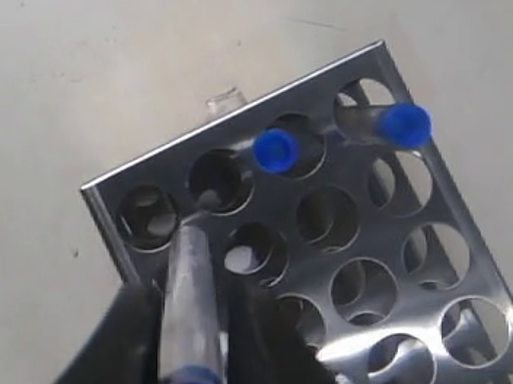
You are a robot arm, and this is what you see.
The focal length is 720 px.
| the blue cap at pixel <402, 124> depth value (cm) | 19.4 |
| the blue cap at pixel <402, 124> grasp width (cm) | 1.5 |
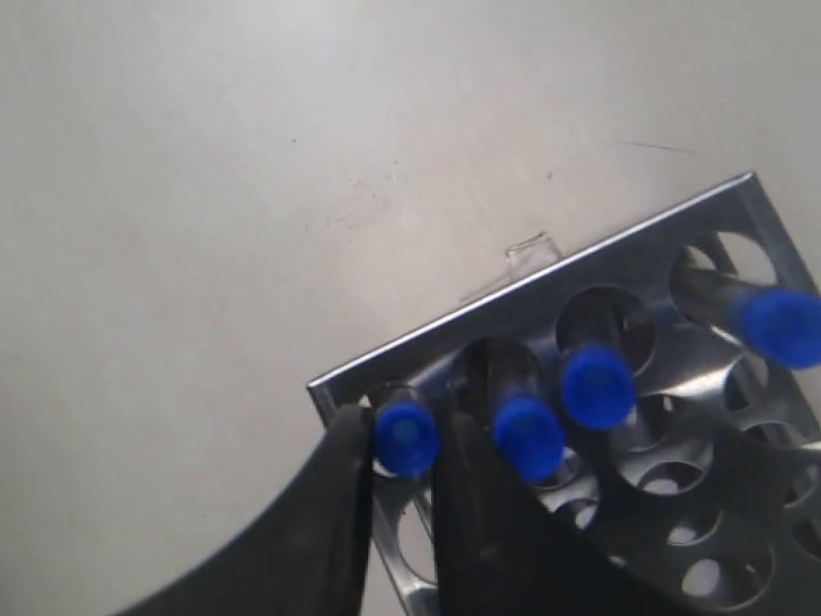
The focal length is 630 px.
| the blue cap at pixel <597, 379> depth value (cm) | 10.3 |
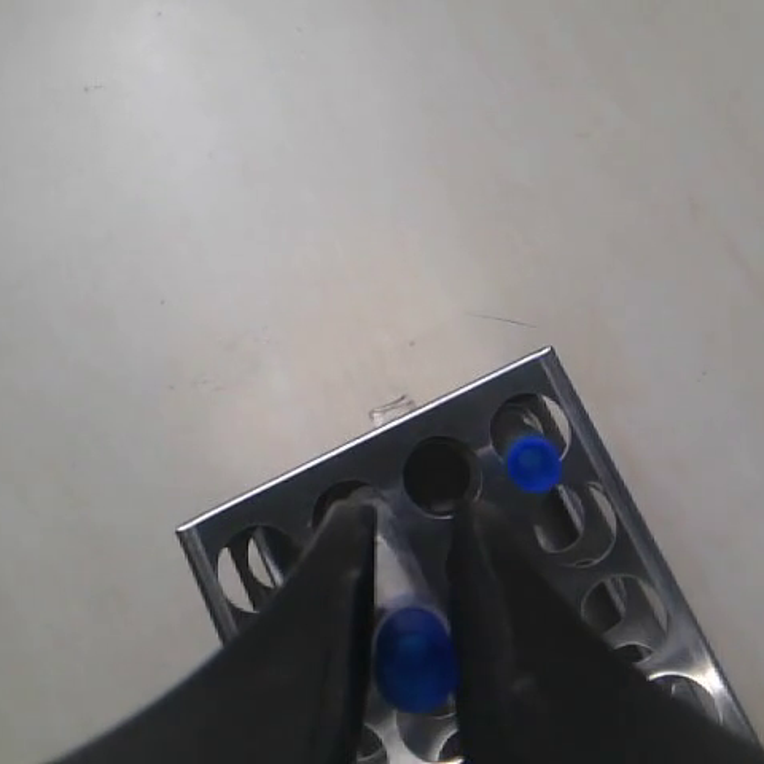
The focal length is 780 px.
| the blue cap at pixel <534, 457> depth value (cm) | 17.1 |
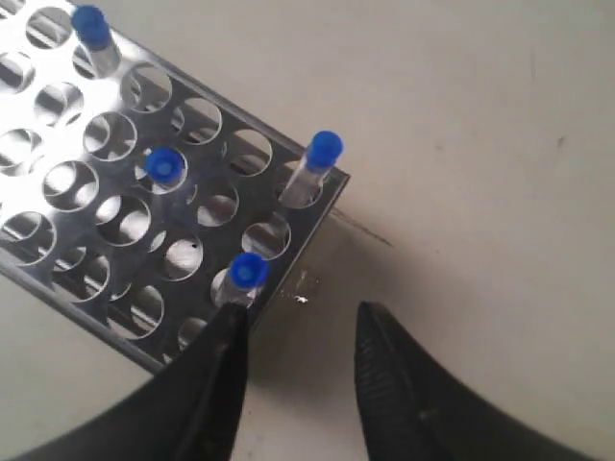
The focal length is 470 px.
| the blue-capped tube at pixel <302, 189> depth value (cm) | 19.8 |
